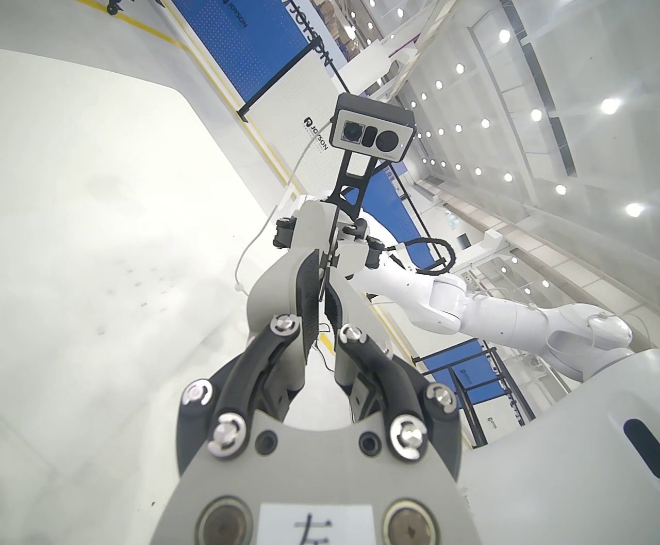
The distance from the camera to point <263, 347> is 8.2 cm.
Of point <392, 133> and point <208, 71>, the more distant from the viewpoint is point <208, 71>.
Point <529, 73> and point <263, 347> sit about 610.1 cm from each other.
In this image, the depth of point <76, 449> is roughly 17.3 cm.
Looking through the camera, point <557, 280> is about 436.1 cm away.
